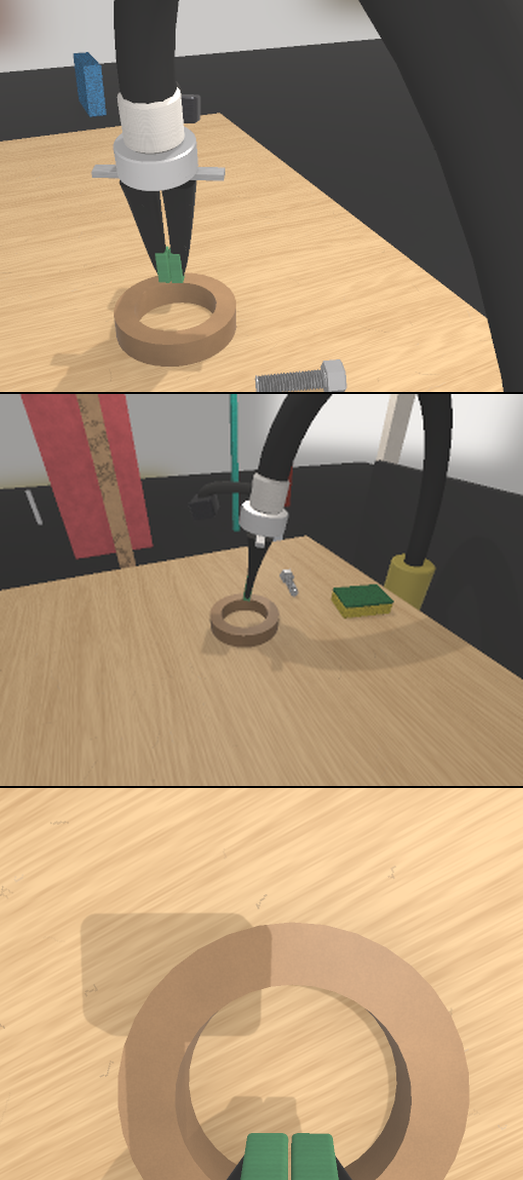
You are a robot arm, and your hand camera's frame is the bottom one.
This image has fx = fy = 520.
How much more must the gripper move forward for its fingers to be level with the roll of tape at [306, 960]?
3.9cm.

